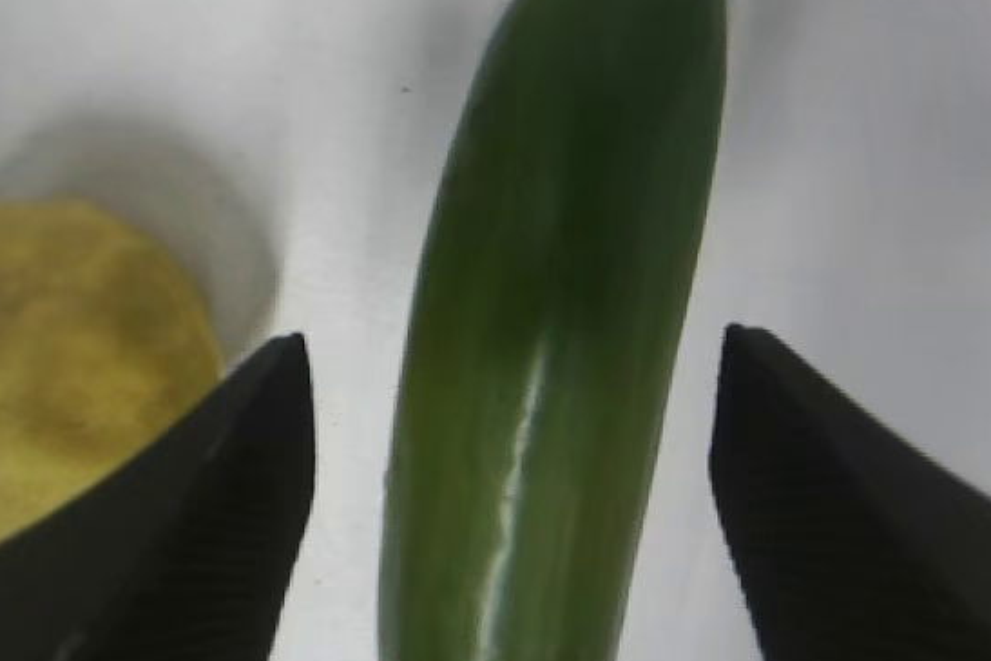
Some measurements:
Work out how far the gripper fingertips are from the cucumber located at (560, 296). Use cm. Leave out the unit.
1.9
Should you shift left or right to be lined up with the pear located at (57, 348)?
left
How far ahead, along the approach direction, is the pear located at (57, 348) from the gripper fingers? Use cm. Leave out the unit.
1.1
